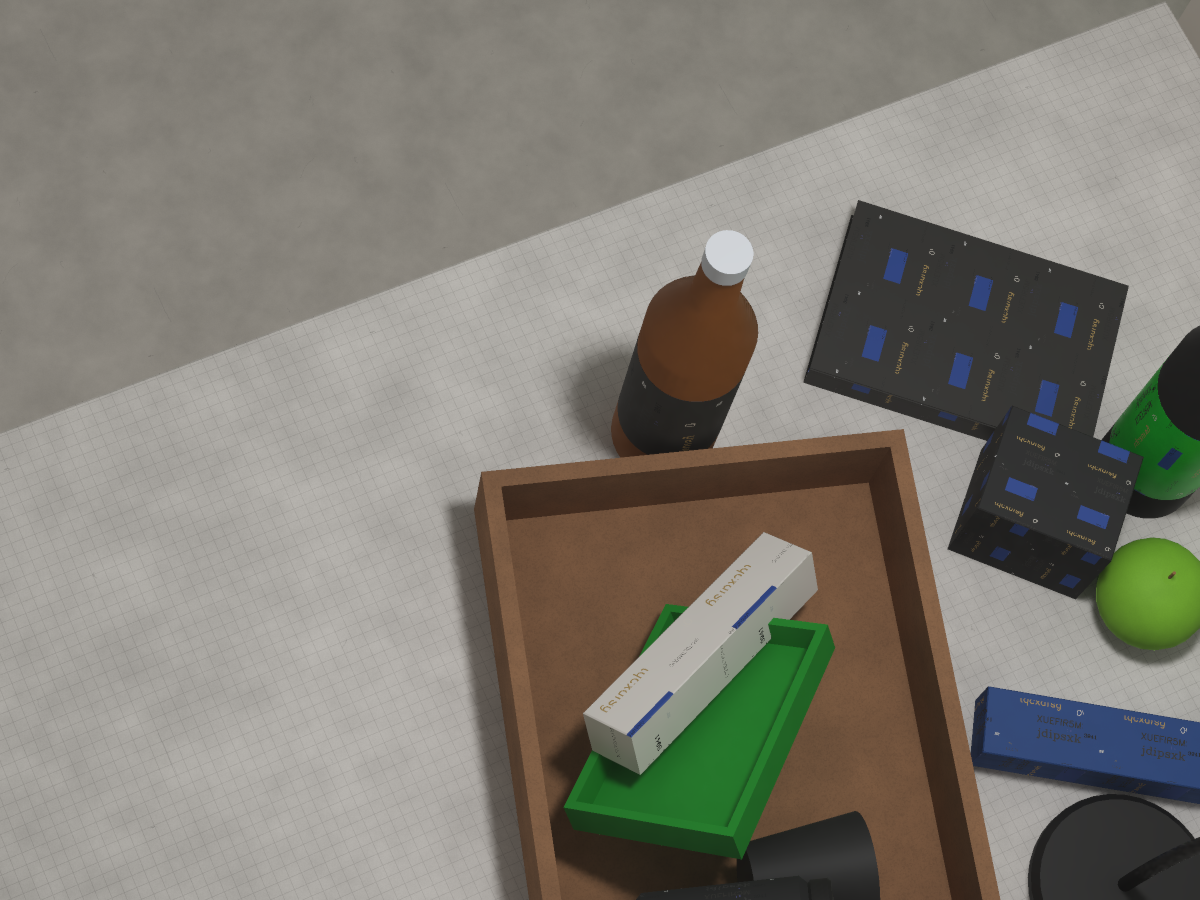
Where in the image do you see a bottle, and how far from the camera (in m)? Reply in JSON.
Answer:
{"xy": [689, 356], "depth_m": 1.649}

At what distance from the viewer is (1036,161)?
1.97m

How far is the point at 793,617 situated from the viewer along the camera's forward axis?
180.5 centimetres

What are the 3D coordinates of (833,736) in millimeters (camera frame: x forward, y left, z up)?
(1777, -163, -200)

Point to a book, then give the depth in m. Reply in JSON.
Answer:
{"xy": [962, 328], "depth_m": 1.878}

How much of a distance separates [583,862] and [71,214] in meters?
1.15

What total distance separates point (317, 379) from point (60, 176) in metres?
0.89

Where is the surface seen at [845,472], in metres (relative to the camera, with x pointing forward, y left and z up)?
(1.820, -0.176, -0.016)

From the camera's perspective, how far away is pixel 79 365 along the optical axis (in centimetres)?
254.1

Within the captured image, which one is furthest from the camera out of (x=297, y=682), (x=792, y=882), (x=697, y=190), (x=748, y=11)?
(x=748, y=11)

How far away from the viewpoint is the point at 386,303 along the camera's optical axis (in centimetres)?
186.1

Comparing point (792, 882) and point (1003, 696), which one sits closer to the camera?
point (792, 882)

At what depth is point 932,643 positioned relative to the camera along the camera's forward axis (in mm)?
1733

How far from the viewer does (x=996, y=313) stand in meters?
1.89

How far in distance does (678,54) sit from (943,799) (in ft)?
4.00

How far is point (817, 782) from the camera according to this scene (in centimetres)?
176.3

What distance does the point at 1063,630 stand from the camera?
1.83 m

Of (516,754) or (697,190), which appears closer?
(516,754)

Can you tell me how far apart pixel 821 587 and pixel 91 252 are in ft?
3.50
